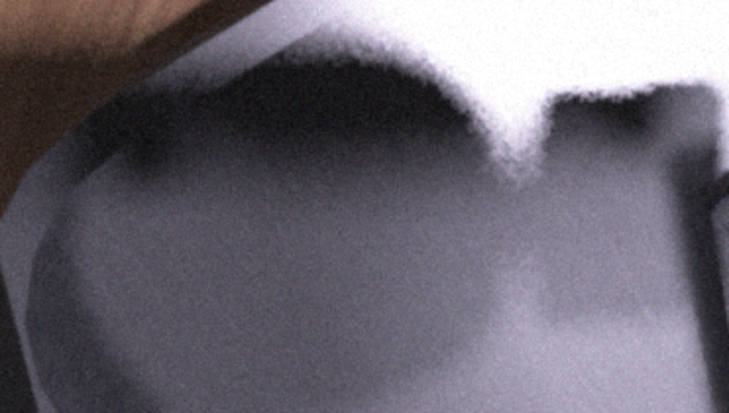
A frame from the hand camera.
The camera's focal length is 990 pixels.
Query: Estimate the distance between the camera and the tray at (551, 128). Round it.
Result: Approximately 13 centimetres.
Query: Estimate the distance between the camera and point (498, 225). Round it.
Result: Approximately 13 centimetres.
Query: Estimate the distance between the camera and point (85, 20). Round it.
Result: Approximately 13 centimetres.
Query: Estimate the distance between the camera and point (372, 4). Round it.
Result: Approximately 12 centimetres.
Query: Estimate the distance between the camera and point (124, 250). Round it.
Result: Approximately 13 centimetres.
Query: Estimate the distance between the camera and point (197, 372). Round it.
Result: Approximately 14 centimetres.
